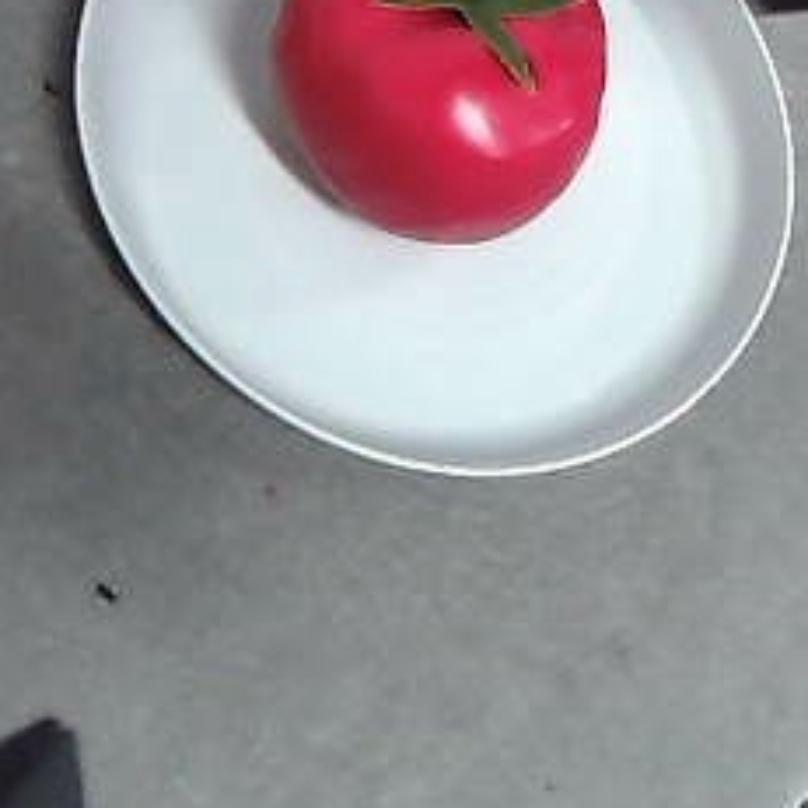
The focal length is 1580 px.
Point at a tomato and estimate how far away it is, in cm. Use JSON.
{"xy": [442, 57], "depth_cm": 35.8}
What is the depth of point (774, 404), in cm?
43.5
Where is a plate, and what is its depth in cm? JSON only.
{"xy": [624, 355], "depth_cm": 41.7}
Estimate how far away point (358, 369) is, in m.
0.39
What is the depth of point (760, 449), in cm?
42.9
